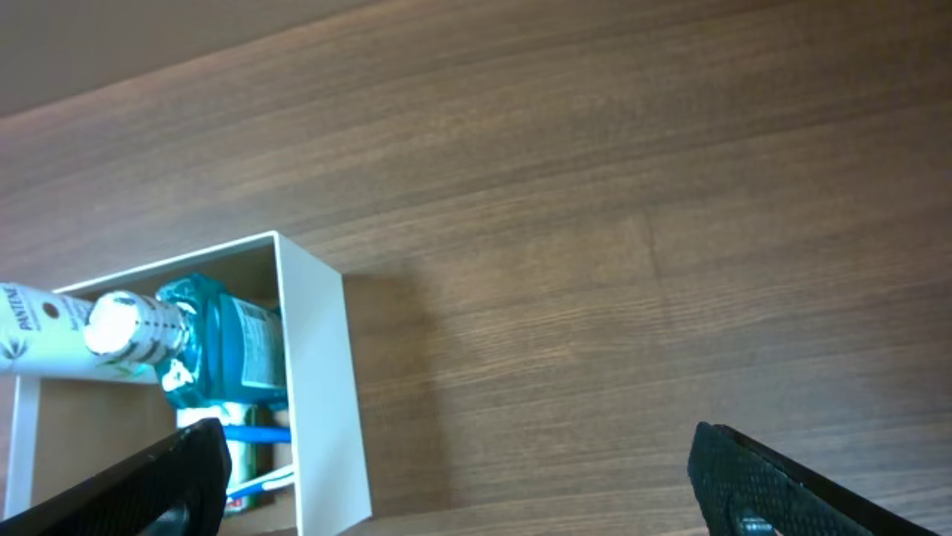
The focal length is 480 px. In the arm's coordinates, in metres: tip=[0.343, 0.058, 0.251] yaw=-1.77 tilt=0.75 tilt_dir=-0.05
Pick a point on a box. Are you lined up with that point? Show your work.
Box: at (87, 423)
Going straight down, the gripper lands at: (524, 427)
Gap right in the picture ≈ -0.309 m
Gap up in the picture ≈ 0.001 m
Picture right, in the arm's axes = (cos(yaw), sin(yaw)) = (cos(-1.77), sin(-1.77)) = (-0.198, -0.980)
Picture up, in the arm's axes = (-sin(yaw), cos(yaw)) = (0.980, -0.198)
Move = gap right × picture right + gap up × picture up = -0.309 × (-0.198, -0.980) + 0.001 × (0.980, -0.198) = (0.062, 0.303) m
Goal = tip + move = (0.343, 0.058) + (0.062, 0.303) = (0.405, 0.361) m
Length of the move = √(0.062² + 0.303²) = 0.309 m
Lined up (within 0.02 m)? 0.309 ≥ 0.02, so no
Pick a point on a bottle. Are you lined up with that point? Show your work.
Bottle: at (194, 332)
Going straight down, the gripper lands at: (524, 427)
Gap right in the picture ≈ -0.168 m
Gap up in the picture ≈ 0.049 m
Picture right, in the arm's axes = (cos(yaw), sin(yaw)) = (cos(-1.77), sin(-1.77)) = (-0.198, -0.980)
Picture up, in the arm's axes = (-sin(yaw), cos(yaw)) = (0.980, -0.198)
Move = gap right × picture right + gap up × picture up = -0.168 × (-0.198, -0.980) + 0.049 × (0.980, -0.198) = (0.081, 0.155) m
Goal = tip + move = (0.343, 0.058) + (0.081, 0.155) = (0.424, 0.213) m
Length of the move = √(0.081² + 0.155²) = 0.175 m
Lined up (within 0.02 m)? 0.175 ≥ 0.02, so no
